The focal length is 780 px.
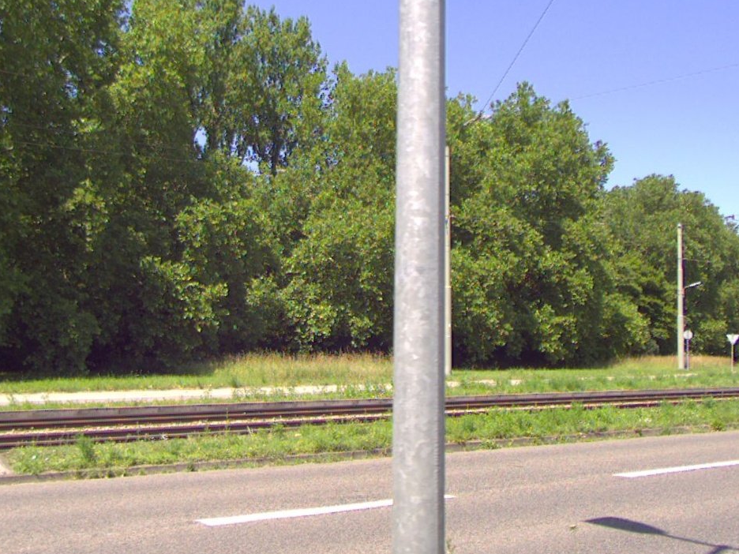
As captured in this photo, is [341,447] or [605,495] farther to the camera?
[341,447]

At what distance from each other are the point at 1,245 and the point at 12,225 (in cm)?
84

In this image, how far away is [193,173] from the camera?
37.1 m

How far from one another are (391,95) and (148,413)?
1393 cm

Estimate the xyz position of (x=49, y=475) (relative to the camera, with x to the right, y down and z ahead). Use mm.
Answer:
(-3936, 2339, 9015)

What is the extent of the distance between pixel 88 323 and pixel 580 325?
44026mm

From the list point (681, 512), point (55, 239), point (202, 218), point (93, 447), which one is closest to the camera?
point (681, 512)

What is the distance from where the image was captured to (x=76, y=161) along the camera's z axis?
30131 millimetres

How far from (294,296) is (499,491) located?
45.7 m

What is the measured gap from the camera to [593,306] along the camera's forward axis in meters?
63.3

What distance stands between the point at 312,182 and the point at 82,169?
28.9 metres

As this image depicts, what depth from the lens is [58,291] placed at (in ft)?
96.4

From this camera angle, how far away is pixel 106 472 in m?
9.10

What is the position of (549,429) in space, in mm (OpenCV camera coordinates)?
(3299, 2760, 14980)

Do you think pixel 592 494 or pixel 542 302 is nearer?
pixel 592 494

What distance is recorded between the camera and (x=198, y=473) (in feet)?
29.9

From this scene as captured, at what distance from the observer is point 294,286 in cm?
5462

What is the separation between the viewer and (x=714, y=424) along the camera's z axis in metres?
17.4

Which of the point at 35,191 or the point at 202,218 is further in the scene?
the point at 202,218

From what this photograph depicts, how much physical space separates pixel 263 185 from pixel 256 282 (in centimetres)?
723

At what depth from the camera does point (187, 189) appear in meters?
35.7

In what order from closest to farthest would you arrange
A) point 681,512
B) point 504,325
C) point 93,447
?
1. point 681,512
2. point 93,447
3. point 504,325

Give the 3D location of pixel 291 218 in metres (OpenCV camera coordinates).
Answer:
(-5.81, -4.10, 57.60)
